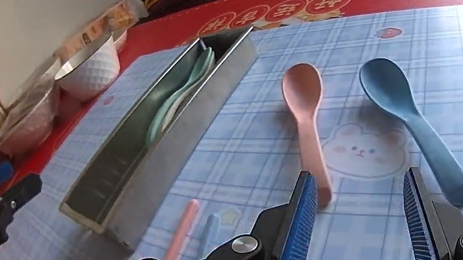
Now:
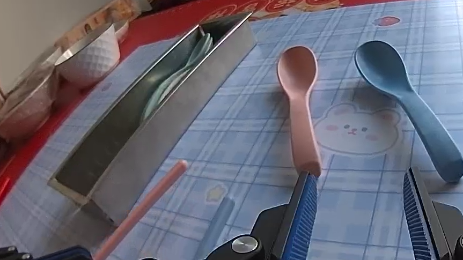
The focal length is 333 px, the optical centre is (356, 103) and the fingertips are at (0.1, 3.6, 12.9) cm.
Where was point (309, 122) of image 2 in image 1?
[317, 145]
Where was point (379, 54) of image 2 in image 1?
[384, 74]
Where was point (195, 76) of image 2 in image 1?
[201, 95]
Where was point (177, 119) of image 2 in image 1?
[184, 140]
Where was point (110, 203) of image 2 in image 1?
[123, 228]
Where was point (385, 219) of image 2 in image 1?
[396, 242]
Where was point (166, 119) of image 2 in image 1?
[174, 141]
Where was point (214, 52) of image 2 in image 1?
[218, 70]
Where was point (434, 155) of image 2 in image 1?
[440, 178]
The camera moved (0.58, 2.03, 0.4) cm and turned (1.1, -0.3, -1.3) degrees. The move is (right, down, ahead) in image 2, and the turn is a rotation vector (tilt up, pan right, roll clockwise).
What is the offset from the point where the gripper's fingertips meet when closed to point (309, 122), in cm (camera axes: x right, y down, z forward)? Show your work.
Match in image 1: (317, 145)
Lens distortion: small
Without the rotation = (317, 145) rotated by (-1.1, 0.3, 1.3) degrees = (318, 151)
Shift in y = 151 - 122 = 29 px
Pixels from centre = 151 - 103 = 48 px
Depth = (focal length × move down - pixels from centre × move ahead) / shift = (333 × 2.03 - 48 × 0.4) / 29 = (675.99 - 19.2) / 29 = 656.79 / 29 = 22.6 cm
Right of the camera = (x - centre x) × depth / focal length = (309 - 356) × 22.6 / 333 = -3.2 cm
Down from the camera = (y - centre y) × depth / focal length = (122 - 103) × 22.6 / 333 = 1.3 cm
Offset = (right, down, depth) - fingertips = (-3.2, 1.3, 22.6) - (0.1, 3.6, 12.9) = (-3.3, -2.3, 9.7) cm
If I closed now, would that point be between the fingertips? no
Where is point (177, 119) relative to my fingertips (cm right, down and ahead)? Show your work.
Match in image 1: (184, 140)
Lens distortion: too large to triangulate
Estimated depth ≈ 26.4 cm
Right of the camera ≈ -15.9 cm
Down from the camera ≈ 1.5 cm
Offset = (right, down, depth) - fingertips = (-15.9, 1.5, 26.4) - (0.1, 3.6, 12.9) = (-16.0, -2.1, 13.5) cm
If I closed now, would that point be between the fingertips? no
